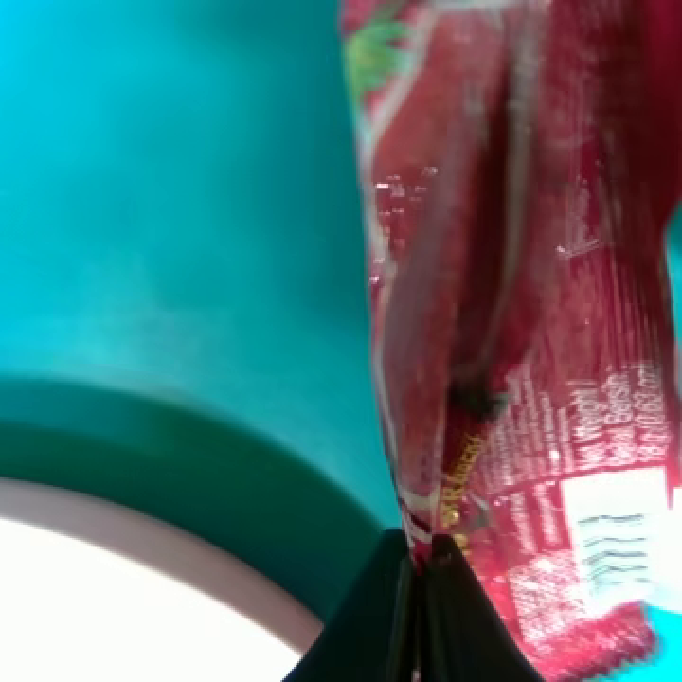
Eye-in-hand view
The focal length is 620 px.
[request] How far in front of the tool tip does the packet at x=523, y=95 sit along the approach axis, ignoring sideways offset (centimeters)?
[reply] Roughly 2.4 cm.
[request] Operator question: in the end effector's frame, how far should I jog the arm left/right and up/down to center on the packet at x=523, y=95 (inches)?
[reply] 0.6 in right, 2.6 in up.
